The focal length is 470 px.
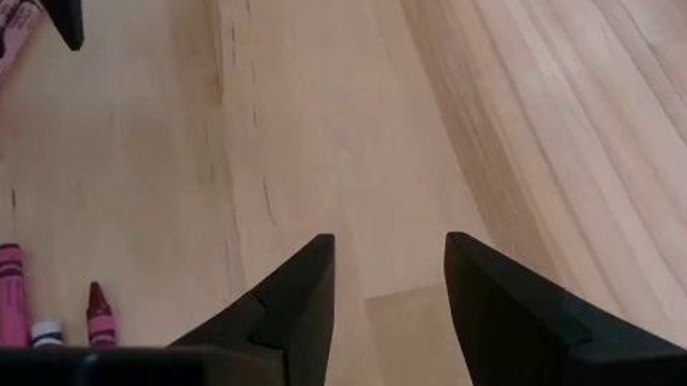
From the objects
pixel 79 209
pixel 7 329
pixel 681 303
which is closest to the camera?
pixel 7 329

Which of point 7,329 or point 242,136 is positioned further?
point 242,136

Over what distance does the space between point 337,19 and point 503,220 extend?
0.144m

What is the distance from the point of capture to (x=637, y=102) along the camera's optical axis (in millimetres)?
271

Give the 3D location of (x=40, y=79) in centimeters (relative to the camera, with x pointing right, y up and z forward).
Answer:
(-14.1, 5.3, 21.5)

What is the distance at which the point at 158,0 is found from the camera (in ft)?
0.810

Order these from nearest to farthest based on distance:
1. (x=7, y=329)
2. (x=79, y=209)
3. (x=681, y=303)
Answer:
(x=7, y=329) < (x=79, y=209) < (x=681, y=303)

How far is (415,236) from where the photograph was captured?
0.209 meters

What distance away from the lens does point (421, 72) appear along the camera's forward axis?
0.254 m

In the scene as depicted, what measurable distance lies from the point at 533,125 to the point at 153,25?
8.22 inches

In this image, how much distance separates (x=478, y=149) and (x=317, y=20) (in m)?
0.115

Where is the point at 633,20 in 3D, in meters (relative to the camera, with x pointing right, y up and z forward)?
(0.197, 0.117, 0.305)

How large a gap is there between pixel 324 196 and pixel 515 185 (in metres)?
0.097

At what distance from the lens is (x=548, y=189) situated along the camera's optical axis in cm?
23.2

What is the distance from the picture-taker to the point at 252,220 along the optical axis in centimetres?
20.1

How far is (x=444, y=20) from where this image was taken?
27.6cm

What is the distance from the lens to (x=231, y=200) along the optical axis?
0.203 meters

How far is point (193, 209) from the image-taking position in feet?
0.652

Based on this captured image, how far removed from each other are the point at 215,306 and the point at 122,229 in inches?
1.98

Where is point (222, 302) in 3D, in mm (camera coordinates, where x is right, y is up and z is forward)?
(-47, -42, 184)

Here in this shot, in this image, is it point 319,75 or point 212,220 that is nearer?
point 212,220

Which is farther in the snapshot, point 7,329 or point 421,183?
point 421,183

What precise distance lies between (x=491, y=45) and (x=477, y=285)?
0.224m
